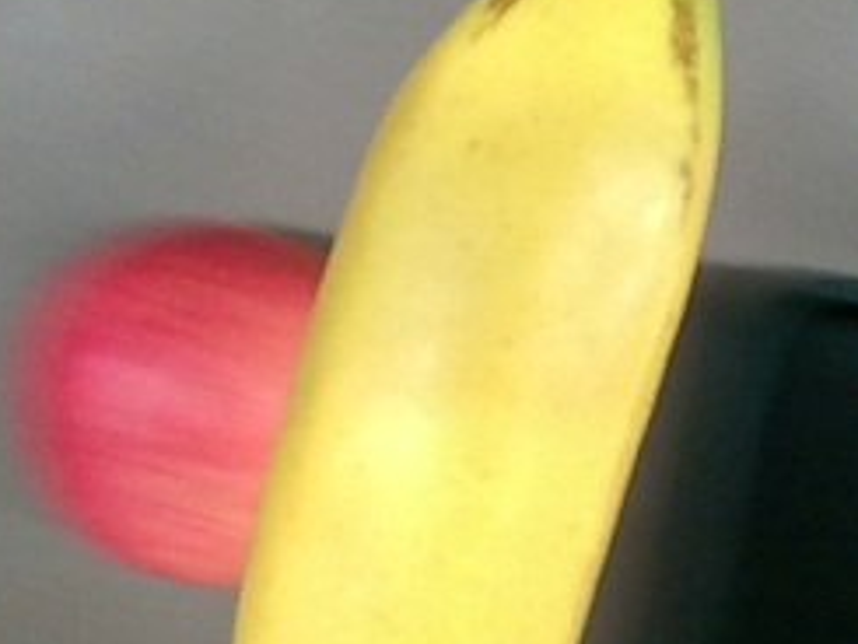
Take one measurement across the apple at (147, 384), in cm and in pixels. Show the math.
Physical span ~ 6.8 cm
Opposite edges: (103, 550), (190, 226)
Span in pixels = sqrt((190 - 103)**2 + (550 - 226)**2) = 335 px
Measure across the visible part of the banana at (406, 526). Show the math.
Physical span ~ 3.4 cm
Opposite edges: (264, 496), (600, 567)
Span in pixels = sqrt((600 - 264)**2 + (567 - 496)**2) = 343 px
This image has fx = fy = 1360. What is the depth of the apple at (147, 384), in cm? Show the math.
Depth = focal length * physical span / span in pixels = 1360 * 6.8 / 335 = 27.6 cm
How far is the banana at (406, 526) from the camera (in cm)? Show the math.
Depth = focal length * physical span / span in pixels = 1360 * 3.4 / 343 = 13.5 cm
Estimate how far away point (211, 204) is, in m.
0.319
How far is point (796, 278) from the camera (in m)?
0.317
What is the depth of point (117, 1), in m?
0.310
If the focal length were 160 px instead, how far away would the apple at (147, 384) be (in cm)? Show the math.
Depth = focal length * physical span / span in pixels = 160 * 6.8 / 335 = 3.2 cm
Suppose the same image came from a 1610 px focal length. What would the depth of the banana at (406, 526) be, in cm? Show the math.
Depth = focal length * physical span / span in pixels = 1610 * 3.4 / 343 = 16.0 cm
